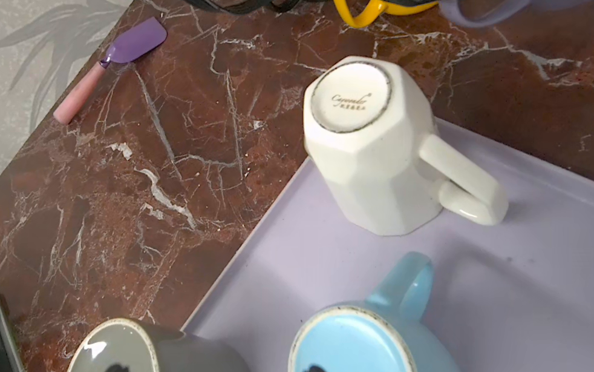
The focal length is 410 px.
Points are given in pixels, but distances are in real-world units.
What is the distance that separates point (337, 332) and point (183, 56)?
1.332 feet

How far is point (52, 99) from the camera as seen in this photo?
0.640 m

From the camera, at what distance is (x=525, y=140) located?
32.4 cm

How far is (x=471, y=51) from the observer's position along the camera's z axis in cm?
36.5

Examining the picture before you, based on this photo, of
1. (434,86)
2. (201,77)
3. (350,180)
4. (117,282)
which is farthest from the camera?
(201,77)

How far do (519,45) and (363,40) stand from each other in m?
0.123

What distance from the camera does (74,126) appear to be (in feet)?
1.773

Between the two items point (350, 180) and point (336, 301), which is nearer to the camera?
point (350, 180)

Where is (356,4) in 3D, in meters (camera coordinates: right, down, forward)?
(0.057, -0.176, 0.430)

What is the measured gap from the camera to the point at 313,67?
16.50 inches

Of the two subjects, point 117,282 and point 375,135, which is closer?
point 375,135

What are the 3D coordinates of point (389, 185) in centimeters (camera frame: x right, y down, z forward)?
(5.2, -0.1, 26.3)

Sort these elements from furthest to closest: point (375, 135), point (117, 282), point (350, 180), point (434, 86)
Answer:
point (117, 282) → point (434, 86) → point (350, 180) → point (375, 135)

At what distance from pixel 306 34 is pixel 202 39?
0.147 metres

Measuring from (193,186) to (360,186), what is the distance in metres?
0.211

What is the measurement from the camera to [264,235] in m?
0.359

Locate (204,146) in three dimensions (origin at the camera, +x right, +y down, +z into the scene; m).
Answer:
(-0.103, -0.041, 0.432)

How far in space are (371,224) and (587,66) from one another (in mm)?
179

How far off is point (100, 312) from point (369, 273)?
10.55 inches

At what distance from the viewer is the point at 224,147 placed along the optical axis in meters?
0.421

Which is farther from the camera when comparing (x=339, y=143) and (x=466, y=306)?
(x=466, y=306)

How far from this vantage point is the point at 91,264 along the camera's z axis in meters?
0.426

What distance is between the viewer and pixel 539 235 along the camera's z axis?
296 mm
